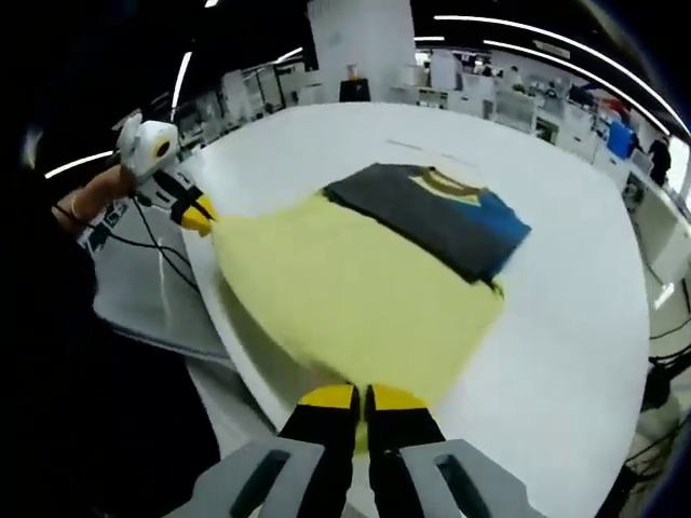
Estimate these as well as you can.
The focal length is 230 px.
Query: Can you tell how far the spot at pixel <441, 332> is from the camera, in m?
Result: Roughly 0.201 meters.
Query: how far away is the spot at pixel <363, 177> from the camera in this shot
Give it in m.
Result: Around 0.397 meters.
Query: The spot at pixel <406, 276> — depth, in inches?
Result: 9.8 inches from the camera.
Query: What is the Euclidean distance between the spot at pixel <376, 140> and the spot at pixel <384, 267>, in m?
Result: Around 0.485 meters, point to point.
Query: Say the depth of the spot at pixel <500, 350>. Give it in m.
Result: The camera is 0.186 meters from the spot at pixel <500, 350>.
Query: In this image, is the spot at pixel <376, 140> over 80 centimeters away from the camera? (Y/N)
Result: N
